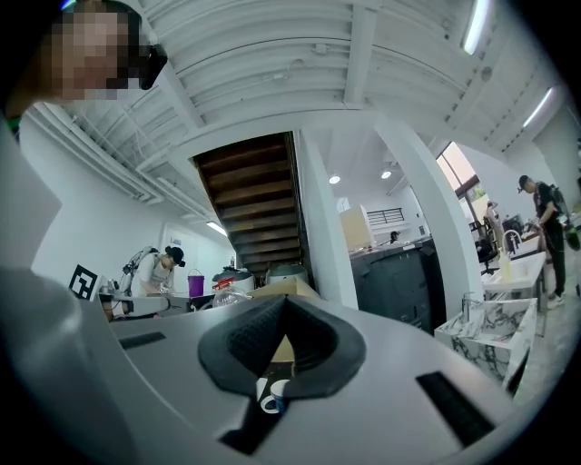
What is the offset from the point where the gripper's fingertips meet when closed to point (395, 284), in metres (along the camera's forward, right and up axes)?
(0.654, 0.740, -0.330)

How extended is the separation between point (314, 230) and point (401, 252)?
95.1 centimetres

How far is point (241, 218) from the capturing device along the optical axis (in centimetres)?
217.7

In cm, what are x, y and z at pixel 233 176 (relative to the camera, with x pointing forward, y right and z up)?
(173.7, -74.3, 71.3)

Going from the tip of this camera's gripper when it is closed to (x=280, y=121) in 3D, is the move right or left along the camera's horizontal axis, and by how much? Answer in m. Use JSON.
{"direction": "left", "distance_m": 0.066}

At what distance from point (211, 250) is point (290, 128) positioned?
12.063 ft

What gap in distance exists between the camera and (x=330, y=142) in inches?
167.46

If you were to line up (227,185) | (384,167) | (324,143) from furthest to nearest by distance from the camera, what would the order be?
1. (384,167)
2. (324,143)
3. (227,185)

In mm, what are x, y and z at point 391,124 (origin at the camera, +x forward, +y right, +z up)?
(950, 1004, 1010)

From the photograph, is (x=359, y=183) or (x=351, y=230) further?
(x=359, y=183)

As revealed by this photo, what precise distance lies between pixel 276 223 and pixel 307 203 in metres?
0.614

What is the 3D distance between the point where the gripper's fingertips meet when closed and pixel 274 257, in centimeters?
263.7

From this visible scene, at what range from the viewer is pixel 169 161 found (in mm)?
1311

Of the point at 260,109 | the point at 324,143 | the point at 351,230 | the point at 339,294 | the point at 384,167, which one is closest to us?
the point at 339,294

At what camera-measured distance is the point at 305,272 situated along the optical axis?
5.518 ft

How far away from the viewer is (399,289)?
0.745 metres

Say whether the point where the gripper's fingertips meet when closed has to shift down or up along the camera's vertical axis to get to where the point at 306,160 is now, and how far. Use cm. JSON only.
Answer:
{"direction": "up", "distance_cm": 76.3}

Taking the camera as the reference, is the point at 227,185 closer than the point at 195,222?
Yes

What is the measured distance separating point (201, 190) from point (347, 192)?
6.625m

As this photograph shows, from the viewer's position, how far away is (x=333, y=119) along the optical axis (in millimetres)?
1172

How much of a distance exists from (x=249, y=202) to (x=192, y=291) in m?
1.429

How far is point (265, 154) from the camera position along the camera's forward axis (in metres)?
1.599

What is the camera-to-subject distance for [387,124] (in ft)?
3.304

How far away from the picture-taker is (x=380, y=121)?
107.5cm

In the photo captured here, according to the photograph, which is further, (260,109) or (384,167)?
(384,167)

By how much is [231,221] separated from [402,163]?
2.409m

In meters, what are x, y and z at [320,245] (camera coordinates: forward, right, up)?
(1.346, 0.318, -0.169)
